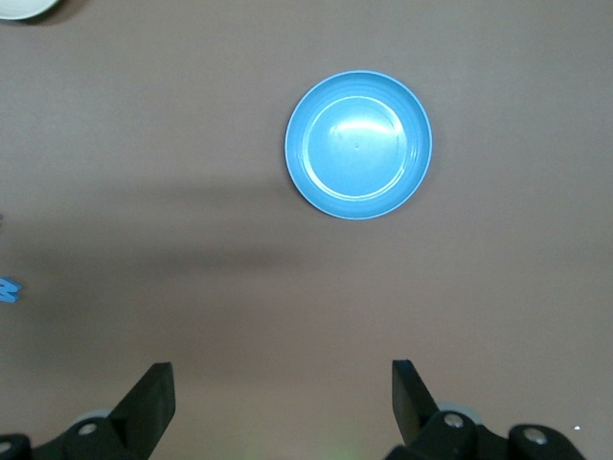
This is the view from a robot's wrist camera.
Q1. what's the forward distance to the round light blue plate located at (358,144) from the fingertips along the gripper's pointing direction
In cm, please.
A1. approximately 36.7 cm

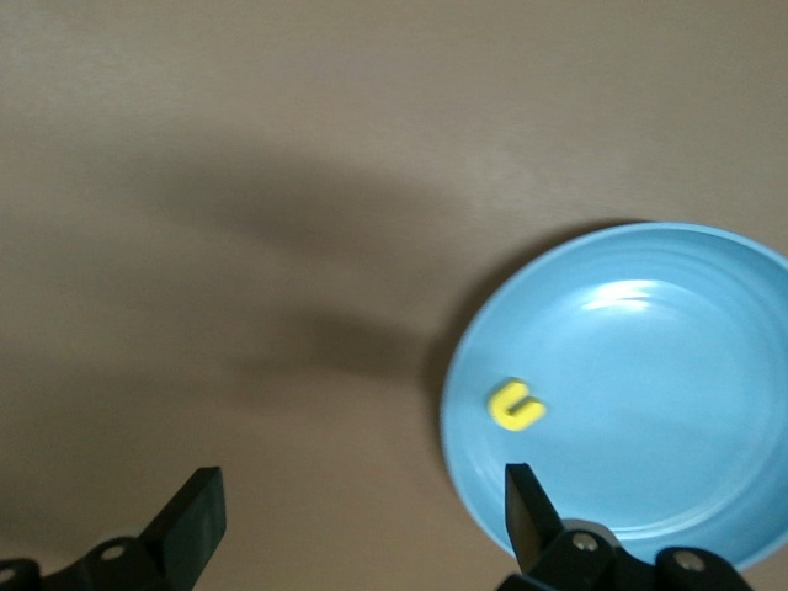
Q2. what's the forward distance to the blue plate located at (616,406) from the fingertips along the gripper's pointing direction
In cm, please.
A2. approximately 8.7 cm

